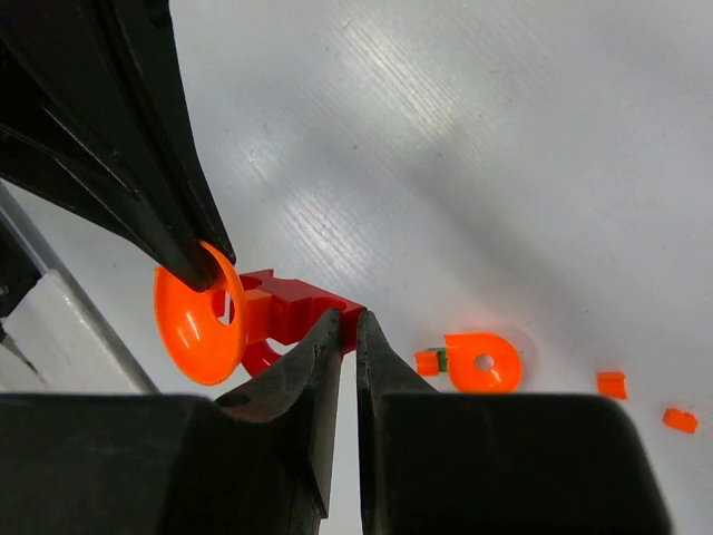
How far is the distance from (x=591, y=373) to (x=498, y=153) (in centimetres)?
16.3

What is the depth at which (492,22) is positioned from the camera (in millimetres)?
295

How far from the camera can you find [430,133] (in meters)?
0.312

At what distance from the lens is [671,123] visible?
27.0 cm

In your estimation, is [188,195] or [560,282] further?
[560,282]

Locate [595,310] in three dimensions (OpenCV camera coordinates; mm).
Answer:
(154, 30, 291)

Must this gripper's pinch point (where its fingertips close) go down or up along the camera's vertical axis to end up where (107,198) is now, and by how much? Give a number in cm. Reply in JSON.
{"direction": "up", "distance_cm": 3.8}

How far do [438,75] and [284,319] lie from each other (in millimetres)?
237

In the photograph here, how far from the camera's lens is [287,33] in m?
0.337

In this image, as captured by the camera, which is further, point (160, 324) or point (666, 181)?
point (666, 181)

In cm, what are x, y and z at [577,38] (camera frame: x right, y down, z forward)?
(13.8, -14.7, 28.1)

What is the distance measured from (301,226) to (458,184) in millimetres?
125

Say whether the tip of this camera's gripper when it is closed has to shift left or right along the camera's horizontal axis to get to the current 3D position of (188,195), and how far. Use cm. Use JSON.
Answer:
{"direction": "left", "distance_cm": 4.7}

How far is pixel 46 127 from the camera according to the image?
0.394 feet

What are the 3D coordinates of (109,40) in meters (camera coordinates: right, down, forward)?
(-0.061, -0.054, 0.104)

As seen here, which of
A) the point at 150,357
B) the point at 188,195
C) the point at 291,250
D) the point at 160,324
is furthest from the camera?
the point at 150,357

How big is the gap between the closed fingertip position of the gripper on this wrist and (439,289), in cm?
18.0

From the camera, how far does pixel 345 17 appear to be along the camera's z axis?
0.323 meters

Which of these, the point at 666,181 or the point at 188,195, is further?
the point at 666,181

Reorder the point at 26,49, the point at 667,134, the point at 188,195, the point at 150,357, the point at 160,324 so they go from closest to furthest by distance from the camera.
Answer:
the point at 26,49, the point at 188,195, the point at 160,324, the point at 667,134, the point at 150,357

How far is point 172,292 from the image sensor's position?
0.148 meters

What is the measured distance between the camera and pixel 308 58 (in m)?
0.334

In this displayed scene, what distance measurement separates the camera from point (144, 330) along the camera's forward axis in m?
0.399

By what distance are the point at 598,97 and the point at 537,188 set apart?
2.69 inches

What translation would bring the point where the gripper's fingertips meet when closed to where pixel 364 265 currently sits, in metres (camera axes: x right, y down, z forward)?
(0.005, -0.018, 0.185)

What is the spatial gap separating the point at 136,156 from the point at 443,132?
0.236 meters

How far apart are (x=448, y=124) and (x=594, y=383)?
0.672ft
